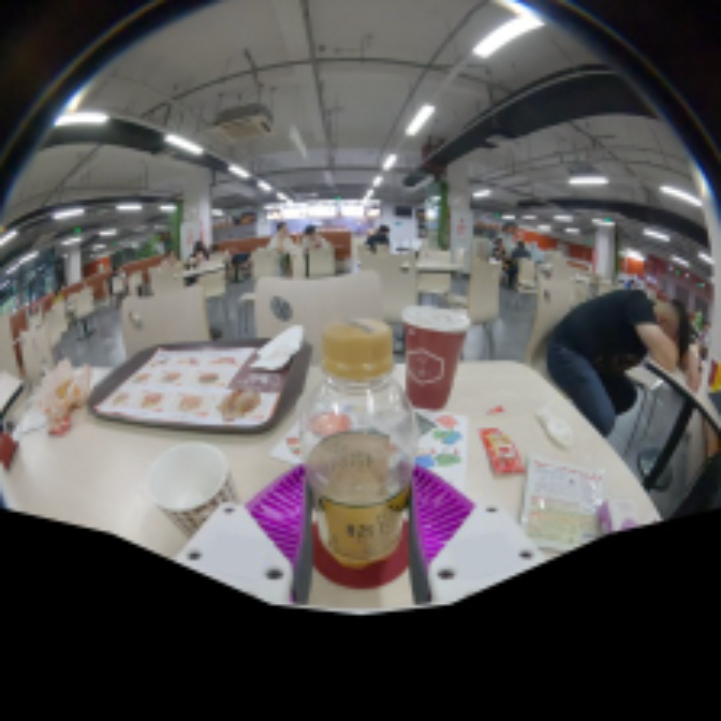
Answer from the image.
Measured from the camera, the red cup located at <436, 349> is 0.329 meters away.
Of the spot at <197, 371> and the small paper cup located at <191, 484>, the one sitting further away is the spot at <197, 371>.
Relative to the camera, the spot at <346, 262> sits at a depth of 6.318 meters.
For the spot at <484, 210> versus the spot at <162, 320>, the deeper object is the spot at <484, 210>.
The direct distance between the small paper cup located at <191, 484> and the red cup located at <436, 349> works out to 0.304 meters.
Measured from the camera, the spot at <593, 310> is 0.778 meters away.
